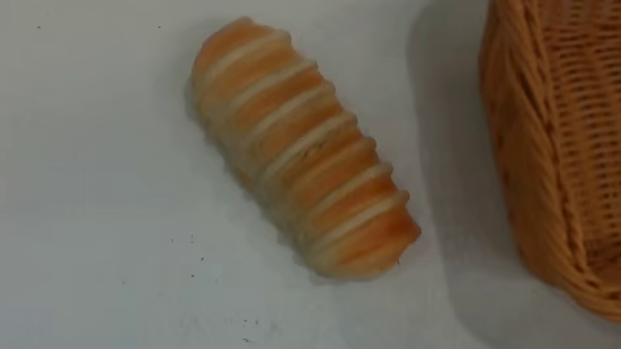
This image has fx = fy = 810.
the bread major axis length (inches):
5.7
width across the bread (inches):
2.5
